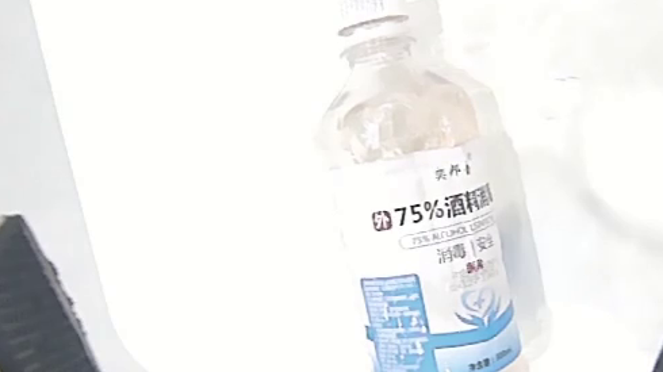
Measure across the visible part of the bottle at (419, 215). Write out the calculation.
True size: about 6.0 cm
Opposite edges: (343, 232), (495, 199)
Apparent size = sqrt((495 - 343)^2 + (232 - 199)^2) = 156 px
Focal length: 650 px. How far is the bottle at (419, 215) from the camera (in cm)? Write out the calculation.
Distance = focal length * true size / apparent size = 650 * 6.0 / 156 = 25.0 cm
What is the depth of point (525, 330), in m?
0.30
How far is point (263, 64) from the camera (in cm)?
31.2
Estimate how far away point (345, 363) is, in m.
0.34
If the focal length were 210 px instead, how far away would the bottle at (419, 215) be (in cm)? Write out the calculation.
Distance = focal length * true size / apparent size = 210 * 6.0 / 156 = 8.1 cm
